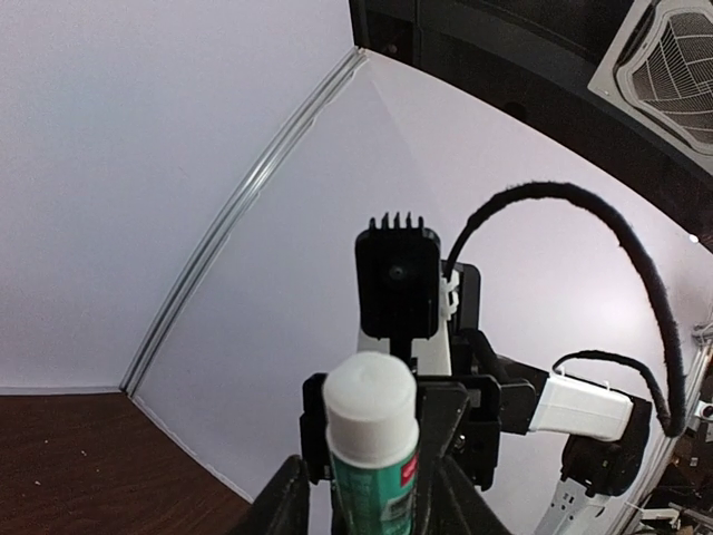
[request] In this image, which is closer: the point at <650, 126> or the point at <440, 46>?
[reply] The point at <650, 126>.
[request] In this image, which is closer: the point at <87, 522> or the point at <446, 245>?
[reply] The point at <87, 522>.
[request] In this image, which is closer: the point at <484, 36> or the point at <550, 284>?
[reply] The point at <550, 284>.
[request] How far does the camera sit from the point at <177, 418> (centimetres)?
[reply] Approx. 66.6 cm.
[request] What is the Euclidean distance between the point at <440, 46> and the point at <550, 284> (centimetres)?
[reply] Approx. 244.8 cm.
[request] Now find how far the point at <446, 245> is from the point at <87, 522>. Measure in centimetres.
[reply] Approx. 71.5 cm.
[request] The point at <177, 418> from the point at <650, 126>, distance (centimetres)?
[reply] Approx. 237.7 cm.
